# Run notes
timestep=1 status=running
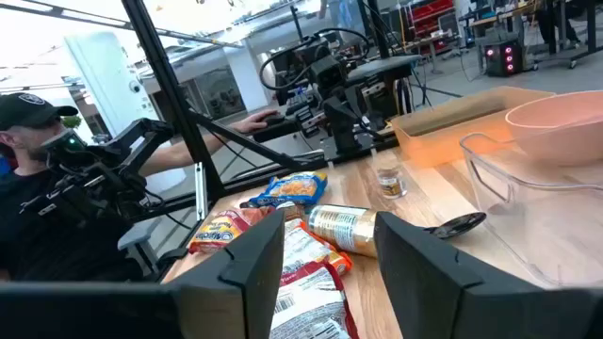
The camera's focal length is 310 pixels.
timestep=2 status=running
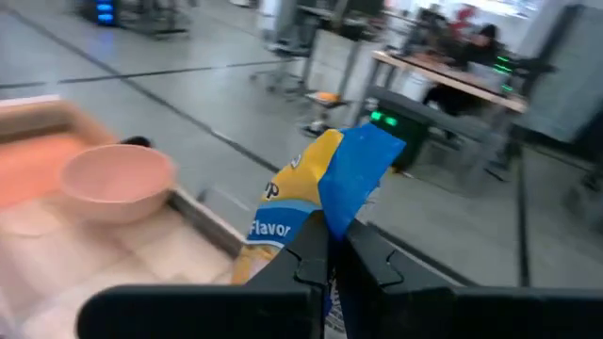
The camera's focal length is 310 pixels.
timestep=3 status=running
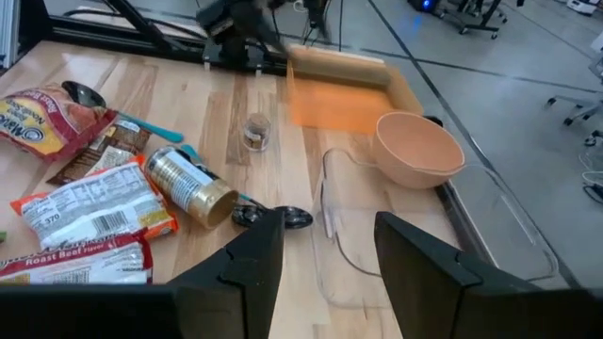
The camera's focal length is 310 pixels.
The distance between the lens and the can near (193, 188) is 36 cm.
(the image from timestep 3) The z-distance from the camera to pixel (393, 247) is 9 cm.
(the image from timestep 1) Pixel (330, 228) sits 41 cm from the camera.
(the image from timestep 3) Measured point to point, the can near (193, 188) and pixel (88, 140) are 18 cm apart.
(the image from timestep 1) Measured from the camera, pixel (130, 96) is 371 cm away.
